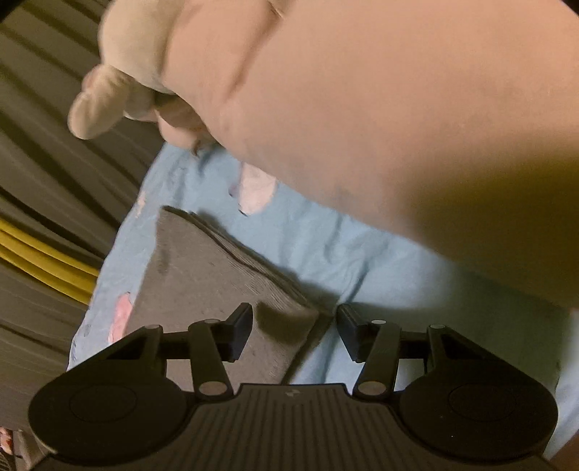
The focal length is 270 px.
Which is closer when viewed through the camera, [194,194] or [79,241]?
[194,194]

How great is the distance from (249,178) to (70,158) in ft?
4.054

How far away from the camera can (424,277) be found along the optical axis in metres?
0.138

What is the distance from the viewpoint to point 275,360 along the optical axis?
0.169 m

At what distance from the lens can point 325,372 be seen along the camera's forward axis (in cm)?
15.3

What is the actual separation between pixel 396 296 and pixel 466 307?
0.138 feet

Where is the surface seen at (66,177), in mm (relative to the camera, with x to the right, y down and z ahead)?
(-1073, -352, 907)

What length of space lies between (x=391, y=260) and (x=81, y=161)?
4.525 ft

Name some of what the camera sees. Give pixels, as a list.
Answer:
- pants (203, 275)

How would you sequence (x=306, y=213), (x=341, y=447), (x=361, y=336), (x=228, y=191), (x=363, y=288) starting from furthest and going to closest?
(x=228, y=191) > (x=306, y=213) > (x=363, y=288) > (x=361, y=336) > (x=341, y=447)

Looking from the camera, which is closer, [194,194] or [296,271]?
[296,271]

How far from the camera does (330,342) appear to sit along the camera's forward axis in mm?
157

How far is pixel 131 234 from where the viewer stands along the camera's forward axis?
18.82 inches

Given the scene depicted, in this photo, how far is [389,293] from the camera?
148 mm

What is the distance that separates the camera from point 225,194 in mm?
280

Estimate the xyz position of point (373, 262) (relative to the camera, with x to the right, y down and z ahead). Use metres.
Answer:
(0.051, 0.007, 0.160)

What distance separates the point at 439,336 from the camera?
0.079m
